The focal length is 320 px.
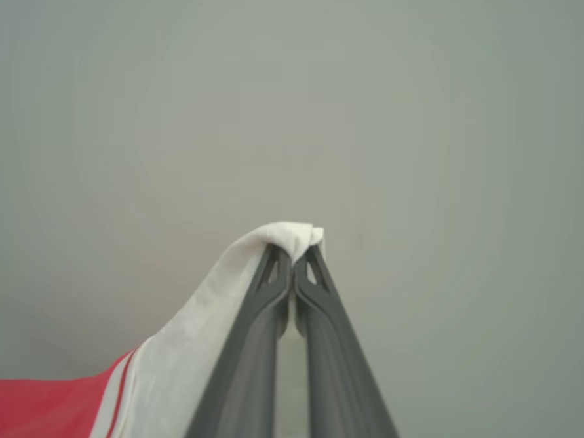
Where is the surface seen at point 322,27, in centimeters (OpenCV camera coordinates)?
(2.6, -16.5, 27.4)

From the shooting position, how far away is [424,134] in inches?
10.97

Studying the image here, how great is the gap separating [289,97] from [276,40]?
0.165 ft

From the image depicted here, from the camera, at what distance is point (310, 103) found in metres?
0.287

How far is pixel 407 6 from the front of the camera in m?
0.262

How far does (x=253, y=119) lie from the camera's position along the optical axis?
297 millimetres

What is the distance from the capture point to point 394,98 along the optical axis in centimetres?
27.7

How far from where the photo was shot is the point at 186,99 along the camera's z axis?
0.988 feet

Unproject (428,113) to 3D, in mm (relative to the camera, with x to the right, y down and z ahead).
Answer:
(116, -90, 275)

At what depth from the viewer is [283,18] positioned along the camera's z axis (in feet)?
0.903

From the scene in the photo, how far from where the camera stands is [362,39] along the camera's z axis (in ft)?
0.889

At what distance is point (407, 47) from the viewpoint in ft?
0.878

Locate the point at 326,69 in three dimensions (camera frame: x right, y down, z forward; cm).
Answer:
(2.9, -13.1, 28.0)
